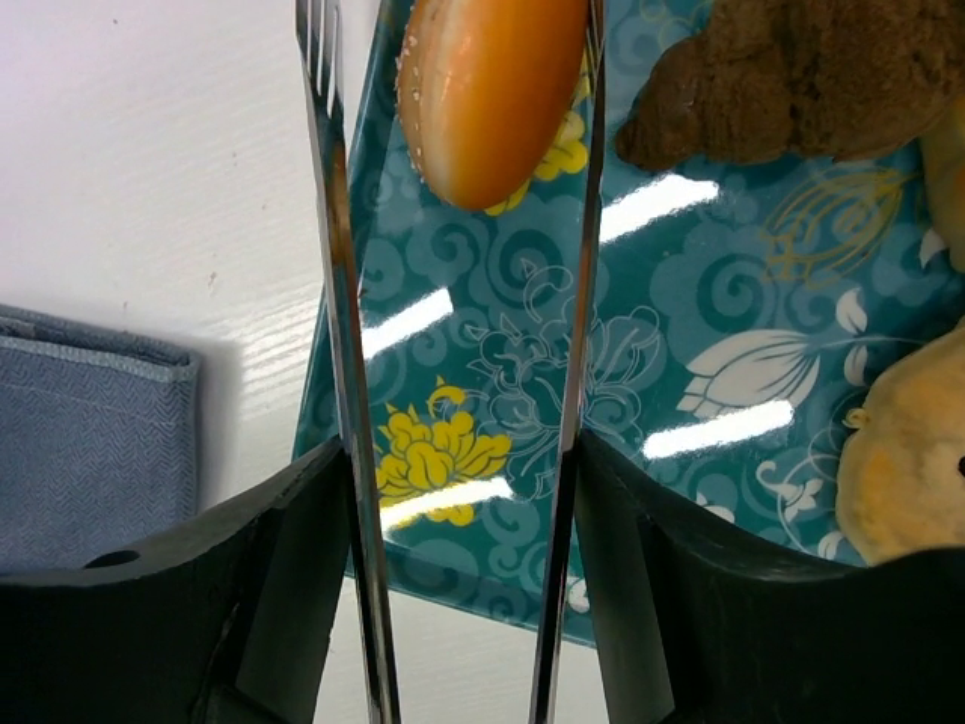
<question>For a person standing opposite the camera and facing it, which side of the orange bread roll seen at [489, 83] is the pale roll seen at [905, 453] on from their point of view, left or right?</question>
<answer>left</answer>
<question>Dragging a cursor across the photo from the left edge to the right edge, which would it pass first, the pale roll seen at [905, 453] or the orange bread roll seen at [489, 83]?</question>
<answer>the orange bread roll</answer>
